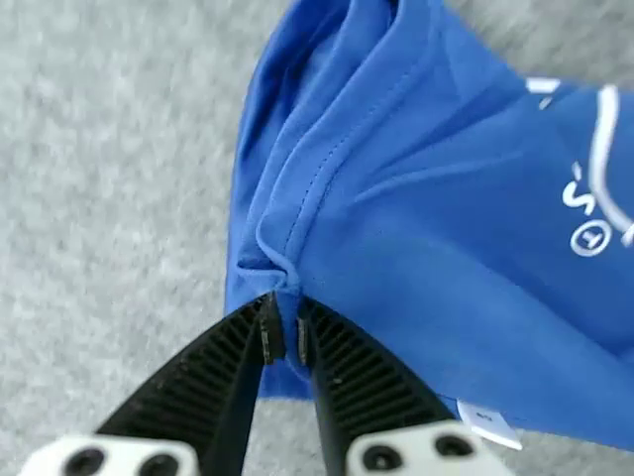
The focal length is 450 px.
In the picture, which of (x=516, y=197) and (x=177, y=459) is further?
(x=516, y=197)

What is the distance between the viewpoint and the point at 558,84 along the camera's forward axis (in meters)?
0.140

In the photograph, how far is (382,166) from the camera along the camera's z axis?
0.479ft

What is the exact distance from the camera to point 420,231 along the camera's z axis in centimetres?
15.3

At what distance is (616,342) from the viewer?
16.4 cm

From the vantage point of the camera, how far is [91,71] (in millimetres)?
148

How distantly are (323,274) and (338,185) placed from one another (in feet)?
0.105

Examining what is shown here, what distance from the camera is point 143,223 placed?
16.7 cm

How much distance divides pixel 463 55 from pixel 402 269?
7.0cm

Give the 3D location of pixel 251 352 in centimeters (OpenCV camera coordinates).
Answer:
(-1.3, 2.9, 11.0)

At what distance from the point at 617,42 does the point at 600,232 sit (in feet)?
0.200

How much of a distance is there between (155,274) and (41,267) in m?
0.044

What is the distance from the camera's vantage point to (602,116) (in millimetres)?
137

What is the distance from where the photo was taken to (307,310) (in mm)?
127

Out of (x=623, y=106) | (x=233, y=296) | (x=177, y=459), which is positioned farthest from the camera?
(x=233, y=296)

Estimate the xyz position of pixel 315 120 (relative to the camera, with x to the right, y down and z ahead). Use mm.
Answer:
(3, -35, 140)

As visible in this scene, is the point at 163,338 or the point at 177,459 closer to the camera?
the point at 177,459

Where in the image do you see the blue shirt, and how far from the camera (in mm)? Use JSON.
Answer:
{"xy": [446, 198], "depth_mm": 149}
